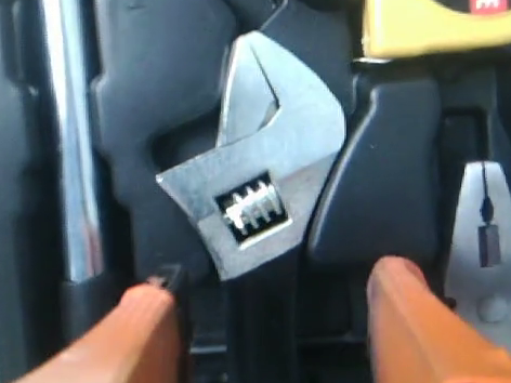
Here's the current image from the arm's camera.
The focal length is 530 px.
In gripper coordinates, the vertical delta from the gripper's pointing axis to the black tool case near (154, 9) is 6.2 cm up.
Seen from the wrist camera, the black tool case is offset from the fingertips by 2.7 cm to the left.
For the fingertips to be even with the black tool case, the arm must advance 1.5 cm.
